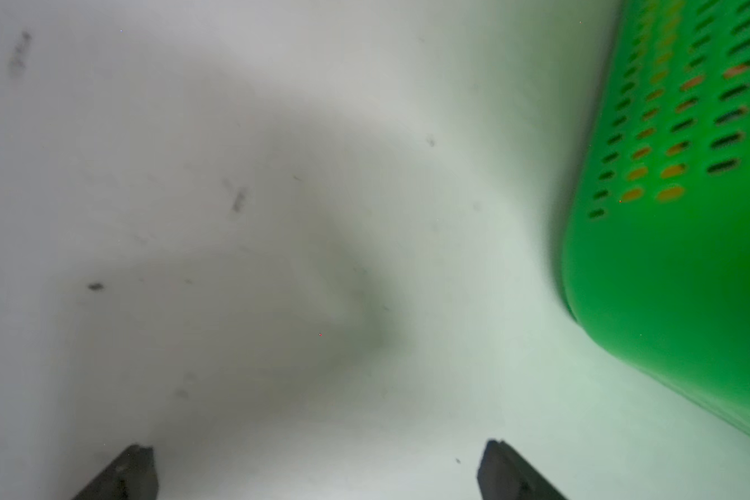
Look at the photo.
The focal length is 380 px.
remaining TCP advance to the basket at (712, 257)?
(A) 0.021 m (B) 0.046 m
(A) 0.021 m
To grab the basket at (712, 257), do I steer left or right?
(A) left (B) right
(B) right
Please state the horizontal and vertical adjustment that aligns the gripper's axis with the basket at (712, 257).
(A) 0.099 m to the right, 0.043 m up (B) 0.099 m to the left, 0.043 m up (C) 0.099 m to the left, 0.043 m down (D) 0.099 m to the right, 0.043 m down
(A) 0.099 m to the right, 0.043 m up
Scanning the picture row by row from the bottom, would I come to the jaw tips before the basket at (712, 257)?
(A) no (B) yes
(B) yes
